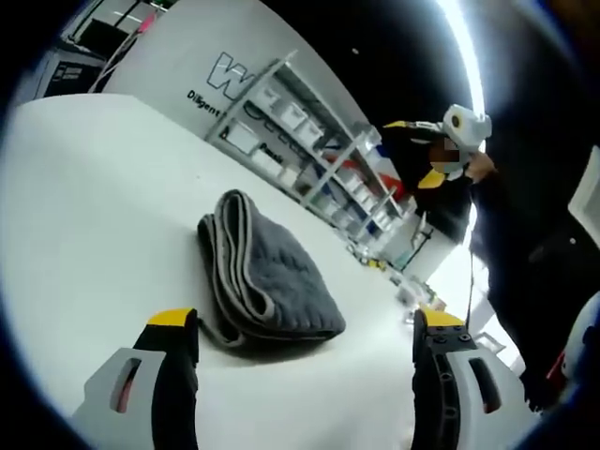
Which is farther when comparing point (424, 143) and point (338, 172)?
point (338, 172)

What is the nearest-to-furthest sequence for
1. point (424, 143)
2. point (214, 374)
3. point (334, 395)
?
1. point (214, 374)
2. point (334, 395)
3. point (424, 143)

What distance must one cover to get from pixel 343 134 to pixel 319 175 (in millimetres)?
951

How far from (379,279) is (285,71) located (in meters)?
2.27

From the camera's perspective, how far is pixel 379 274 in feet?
4.28

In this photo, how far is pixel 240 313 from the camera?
139 mm

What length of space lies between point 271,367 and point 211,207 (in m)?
0.29

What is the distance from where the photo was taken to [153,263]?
148 millimetres

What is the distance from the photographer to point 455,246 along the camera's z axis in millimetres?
4618

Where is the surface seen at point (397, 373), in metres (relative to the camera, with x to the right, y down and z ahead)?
(0.179, 0.284, 0.269)

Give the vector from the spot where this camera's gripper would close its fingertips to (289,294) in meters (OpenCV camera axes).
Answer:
(-0.011, 0.015, 0.056)

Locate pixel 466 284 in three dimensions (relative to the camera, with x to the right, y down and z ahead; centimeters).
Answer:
(446.5, 162.9, 389.5)

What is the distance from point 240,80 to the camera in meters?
1.94

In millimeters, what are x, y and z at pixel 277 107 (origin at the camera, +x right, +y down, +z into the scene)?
(-301, -1349, 1987)

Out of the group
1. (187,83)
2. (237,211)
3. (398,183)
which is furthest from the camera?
(398,183)

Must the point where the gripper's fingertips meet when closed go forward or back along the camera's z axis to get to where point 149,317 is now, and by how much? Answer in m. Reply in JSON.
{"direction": "back", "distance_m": 0.020}

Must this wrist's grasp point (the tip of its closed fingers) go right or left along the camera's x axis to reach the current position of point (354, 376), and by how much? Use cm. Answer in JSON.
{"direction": "right", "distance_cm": 7.2}

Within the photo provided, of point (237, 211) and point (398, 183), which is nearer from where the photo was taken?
point (237, 211)

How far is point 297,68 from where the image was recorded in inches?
85.04

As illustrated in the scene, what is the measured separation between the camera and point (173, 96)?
163.4 centimetres

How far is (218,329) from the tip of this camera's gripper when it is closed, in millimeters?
87

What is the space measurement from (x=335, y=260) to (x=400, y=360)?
0.44 metres

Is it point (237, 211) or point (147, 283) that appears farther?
point (237, 211)

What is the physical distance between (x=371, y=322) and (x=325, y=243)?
48.2 cm

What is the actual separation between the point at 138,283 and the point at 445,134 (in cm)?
48.4

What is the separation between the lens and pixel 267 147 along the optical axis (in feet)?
8.88

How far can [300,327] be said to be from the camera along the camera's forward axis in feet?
0.53
